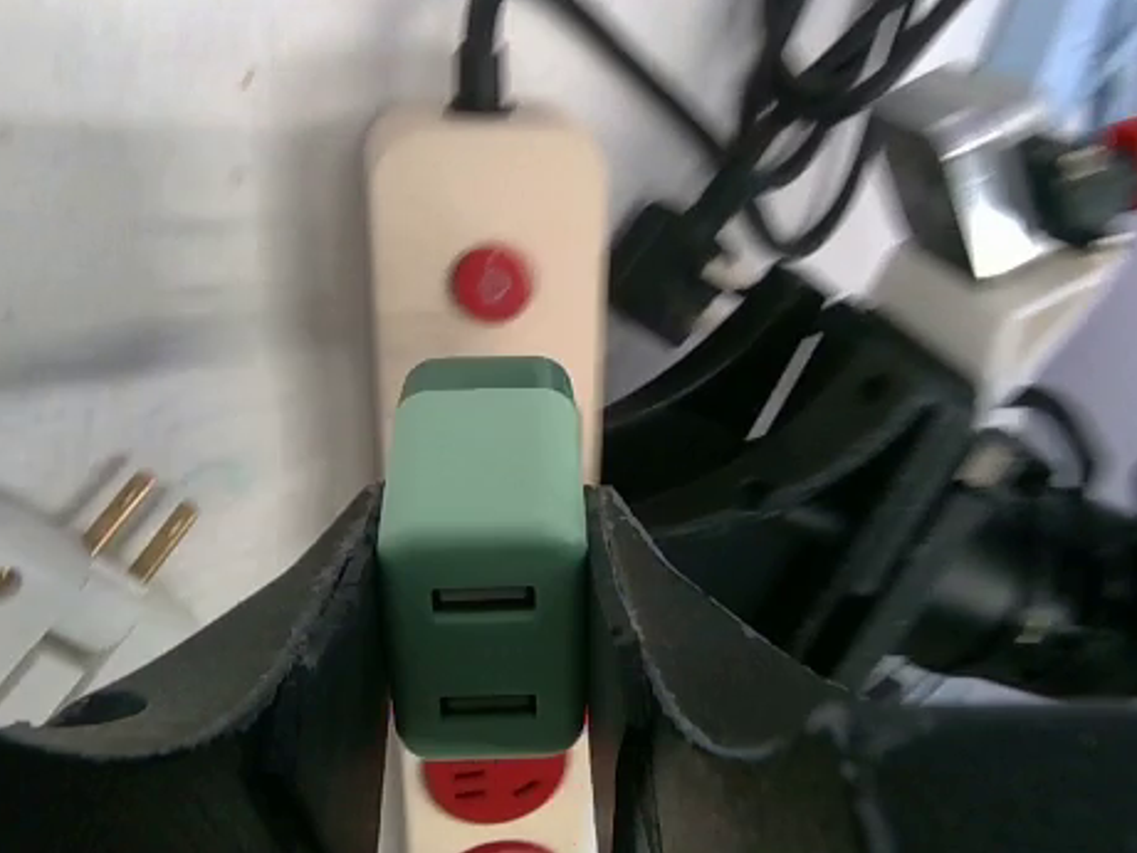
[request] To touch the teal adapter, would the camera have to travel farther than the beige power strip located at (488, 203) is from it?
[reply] no
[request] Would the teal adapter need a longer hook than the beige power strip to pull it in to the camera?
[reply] no
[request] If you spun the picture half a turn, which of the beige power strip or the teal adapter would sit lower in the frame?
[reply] the beige power strip
